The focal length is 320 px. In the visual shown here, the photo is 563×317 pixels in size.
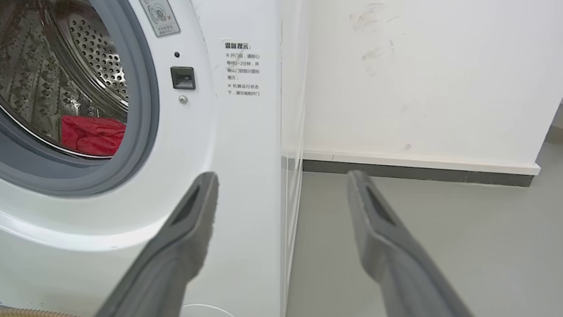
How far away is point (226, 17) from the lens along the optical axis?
0.877 feet

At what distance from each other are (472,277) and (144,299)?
2.609 ft

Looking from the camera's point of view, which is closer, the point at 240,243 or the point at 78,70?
the point at 240,243

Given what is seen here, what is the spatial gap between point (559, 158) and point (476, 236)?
594mm

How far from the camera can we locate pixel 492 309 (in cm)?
61.8

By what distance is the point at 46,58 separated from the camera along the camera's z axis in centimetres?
69.1

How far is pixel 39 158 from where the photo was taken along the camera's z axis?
0.465 metres

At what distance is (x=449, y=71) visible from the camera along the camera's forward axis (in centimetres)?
84.1

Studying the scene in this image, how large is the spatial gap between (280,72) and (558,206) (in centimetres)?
99.7

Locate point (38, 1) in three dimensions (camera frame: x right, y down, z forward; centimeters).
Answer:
(-51.3, -33.1, 66.0)

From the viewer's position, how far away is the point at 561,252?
2.418 feet

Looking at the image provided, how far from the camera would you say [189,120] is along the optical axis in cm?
34.4

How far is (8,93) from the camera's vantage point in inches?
23.27

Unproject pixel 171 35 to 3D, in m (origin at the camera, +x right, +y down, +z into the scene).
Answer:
(-0.103, -0.115, 0.301)

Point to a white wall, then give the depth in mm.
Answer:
(436,42), 814 mm

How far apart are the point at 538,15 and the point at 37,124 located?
1.124 meters

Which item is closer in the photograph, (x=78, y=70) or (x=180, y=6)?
(x=180, y=6)

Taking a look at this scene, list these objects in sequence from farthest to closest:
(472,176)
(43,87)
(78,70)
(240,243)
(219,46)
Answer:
(472,176) > (78,70) > (43,87) > (240,243) > (219,46)
